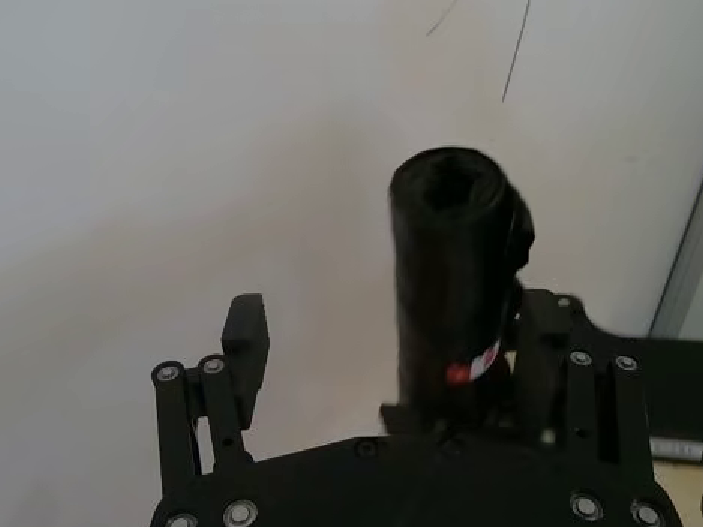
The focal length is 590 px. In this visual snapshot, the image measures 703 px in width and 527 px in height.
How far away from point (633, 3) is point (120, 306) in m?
0.385

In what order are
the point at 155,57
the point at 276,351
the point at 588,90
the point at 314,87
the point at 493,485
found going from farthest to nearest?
the point at 588,90, the point at 276,351, the point at 314,87, the point at 155,57, the point at 493,485

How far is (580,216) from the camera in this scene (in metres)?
0.491

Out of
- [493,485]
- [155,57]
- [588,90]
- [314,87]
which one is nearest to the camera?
[493,485]

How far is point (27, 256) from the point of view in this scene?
204 mm

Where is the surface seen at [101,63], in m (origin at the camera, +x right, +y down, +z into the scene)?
(-0.081, -0.065, 0.194)

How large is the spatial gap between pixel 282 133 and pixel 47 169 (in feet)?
0.309

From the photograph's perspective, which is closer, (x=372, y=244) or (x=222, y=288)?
(x=222, y=288)

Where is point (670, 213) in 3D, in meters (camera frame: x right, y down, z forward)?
(0.359, -0.056, 0.645)

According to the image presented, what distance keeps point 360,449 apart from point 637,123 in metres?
0.461

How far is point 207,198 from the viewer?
0.799ft

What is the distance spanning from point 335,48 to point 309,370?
0.176 meters

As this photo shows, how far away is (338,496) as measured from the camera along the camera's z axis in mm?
113

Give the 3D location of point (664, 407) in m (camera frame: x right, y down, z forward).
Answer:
(0.106, 0.049, 0.194)

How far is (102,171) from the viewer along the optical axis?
21.0cm

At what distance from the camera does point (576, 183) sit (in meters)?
0.457

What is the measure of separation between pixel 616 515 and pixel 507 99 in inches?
11.28

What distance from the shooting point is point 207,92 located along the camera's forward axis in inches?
8.78

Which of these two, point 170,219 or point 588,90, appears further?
point 588,90

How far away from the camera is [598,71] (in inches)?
15.94

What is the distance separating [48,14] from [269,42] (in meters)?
0.079

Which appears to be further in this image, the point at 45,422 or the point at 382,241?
the point at 382,241

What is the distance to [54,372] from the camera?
0.228 meters
